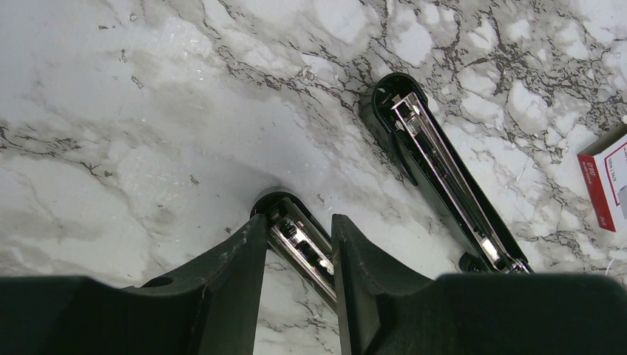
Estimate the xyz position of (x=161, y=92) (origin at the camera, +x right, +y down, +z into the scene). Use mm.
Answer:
(-75, -43, 155)

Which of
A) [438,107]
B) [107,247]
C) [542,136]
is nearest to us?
[107,247]

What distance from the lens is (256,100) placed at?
6.51 inches

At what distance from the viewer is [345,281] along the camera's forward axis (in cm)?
9.9

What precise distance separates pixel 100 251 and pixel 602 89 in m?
0.322

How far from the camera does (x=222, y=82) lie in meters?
0.160

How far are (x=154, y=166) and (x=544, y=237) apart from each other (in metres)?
0.263

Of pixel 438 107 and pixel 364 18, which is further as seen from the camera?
pixel 438 107

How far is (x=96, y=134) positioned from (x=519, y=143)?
0.802 feet

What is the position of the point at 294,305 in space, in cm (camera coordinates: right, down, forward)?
(-1.4, 7.8, 20.0)

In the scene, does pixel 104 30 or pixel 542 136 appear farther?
pixel 542 136

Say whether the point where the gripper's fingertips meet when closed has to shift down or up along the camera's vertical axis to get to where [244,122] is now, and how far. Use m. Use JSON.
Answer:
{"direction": "up", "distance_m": 0.049}

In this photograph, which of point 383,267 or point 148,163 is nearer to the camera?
point 383,267

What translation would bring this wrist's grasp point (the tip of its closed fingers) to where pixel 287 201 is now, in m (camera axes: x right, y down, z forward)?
(-0.008, -0.008, 0.023)

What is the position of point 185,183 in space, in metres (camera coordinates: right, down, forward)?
(-0.069, 0.001, 0.168)

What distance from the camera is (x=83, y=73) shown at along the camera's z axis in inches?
5.74

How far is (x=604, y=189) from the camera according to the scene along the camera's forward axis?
21.9 cm

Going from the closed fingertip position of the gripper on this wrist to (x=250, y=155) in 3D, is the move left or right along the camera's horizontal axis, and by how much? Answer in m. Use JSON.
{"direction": "left", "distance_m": 0.028}

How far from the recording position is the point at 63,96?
0.480 ft

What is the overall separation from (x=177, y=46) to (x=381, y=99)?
10.1 centimetres

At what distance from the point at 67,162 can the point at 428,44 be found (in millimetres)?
197

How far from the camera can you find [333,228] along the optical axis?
0.473 ft

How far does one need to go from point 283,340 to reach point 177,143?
0.452 ft

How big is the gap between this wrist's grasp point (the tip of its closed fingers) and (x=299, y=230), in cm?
2.5

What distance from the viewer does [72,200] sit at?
0.158 metres

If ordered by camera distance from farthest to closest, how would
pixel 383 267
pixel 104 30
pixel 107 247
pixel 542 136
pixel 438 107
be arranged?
pixel 542 136, pixel 438 107, pixel 107 247, pixel 104 30, pixel 383 267

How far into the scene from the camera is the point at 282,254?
0.176 metres
